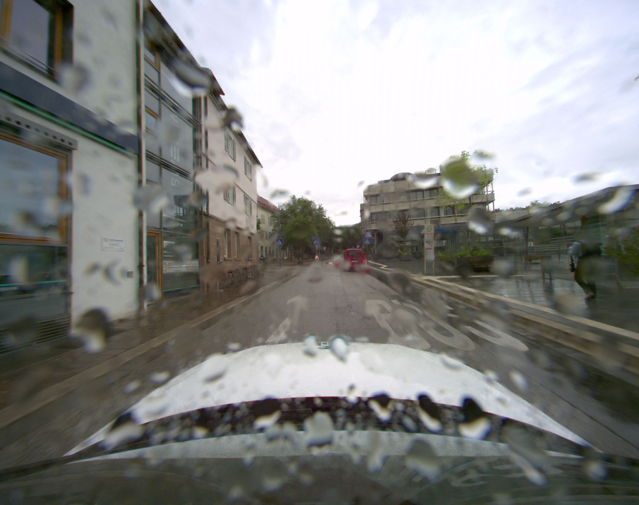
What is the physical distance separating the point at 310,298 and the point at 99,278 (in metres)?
5.39

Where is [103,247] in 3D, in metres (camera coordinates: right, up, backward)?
(-4.91, 0.08, -5.33)

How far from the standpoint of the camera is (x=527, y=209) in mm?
75561

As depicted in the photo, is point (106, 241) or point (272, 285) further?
point (272, 285)

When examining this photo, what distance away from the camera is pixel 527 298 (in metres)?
6.44

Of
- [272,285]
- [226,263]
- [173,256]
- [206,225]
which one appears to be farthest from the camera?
[226,263]

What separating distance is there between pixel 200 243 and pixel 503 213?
307 feet

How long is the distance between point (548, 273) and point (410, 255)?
19.6m

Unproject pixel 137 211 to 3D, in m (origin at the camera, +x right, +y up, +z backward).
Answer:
(-4.83, 1.02, -6.18)

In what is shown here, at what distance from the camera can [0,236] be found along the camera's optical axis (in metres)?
3.83

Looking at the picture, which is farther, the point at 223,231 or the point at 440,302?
the point at 223,231

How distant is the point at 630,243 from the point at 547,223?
24.7 feet

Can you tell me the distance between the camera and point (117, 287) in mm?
5616

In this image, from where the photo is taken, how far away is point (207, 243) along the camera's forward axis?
10.1m

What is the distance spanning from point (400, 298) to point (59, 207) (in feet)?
28.8

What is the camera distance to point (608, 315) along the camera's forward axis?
15.0 ft

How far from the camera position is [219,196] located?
11558mm

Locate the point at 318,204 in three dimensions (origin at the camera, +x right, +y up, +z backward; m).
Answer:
(-1.37, 10.52, -55.18)

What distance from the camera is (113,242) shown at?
5555 millimetres

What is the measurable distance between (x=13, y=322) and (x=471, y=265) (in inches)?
668

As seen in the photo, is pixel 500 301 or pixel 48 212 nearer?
pixel 48 212

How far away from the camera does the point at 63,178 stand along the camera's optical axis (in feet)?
15.4

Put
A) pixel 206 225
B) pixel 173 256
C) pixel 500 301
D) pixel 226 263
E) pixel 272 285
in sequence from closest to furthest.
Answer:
1. pixel 500 301
2. pixel 173 256
3. pixel 206 225
4. pixel 272 285
5. pixel 226 263
